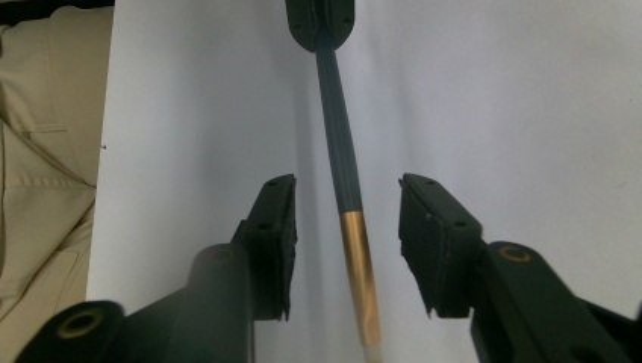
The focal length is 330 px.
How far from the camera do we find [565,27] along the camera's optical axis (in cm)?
16.7

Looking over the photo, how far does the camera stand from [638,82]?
162 millimetres

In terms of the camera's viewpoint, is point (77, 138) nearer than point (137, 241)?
No

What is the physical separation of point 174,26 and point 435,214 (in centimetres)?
17.5

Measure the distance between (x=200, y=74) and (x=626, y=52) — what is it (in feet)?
0.712

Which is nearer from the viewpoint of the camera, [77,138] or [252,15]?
[252,15]

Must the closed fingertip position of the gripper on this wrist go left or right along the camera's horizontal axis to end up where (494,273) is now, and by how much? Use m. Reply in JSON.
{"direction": "right", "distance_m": 0.025}

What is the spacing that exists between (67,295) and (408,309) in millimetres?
258

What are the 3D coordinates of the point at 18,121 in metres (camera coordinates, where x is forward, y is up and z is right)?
(0.263, 0.048, -0.243)

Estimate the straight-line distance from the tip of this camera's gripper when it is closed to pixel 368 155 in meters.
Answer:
0.059

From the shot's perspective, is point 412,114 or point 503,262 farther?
point 412,114

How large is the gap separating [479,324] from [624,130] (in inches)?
6.16

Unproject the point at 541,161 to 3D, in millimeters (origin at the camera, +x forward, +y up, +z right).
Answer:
(160, 10, 108)

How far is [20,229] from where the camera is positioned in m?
0.247

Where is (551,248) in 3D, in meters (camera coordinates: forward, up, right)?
(0.155, -0.032, 0.110)

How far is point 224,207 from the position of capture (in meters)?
0.166

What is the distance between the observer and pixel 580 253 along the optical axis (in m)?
0.154

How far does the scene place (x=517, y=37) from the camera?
0.168 meters

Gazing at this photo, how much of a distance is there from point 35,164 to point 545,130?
1.147ft

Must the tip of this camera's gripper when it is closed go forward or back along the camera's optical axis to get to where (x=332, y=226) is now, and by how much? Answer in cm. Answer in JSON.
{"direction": "forward", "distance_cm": 5.0}

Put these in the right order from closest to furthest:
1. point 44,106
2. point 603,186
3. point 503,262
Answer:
point 503,262 → point 603,186 → point 44,106

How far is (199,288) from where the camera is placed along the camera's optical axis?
6.2 centimetres

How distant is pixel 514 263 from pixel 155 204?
161mm

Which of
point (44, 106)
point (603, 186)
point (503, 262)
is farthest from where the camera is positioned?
point (44, 106)

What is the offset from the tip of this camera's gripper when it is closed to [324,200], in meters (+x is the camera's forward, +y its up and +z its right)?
(0.052, -0.003, -0.007)

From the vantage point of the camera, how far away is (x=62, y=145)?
0.276 metres

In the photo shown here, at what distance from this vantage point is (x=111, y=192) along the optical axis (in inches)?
6.73
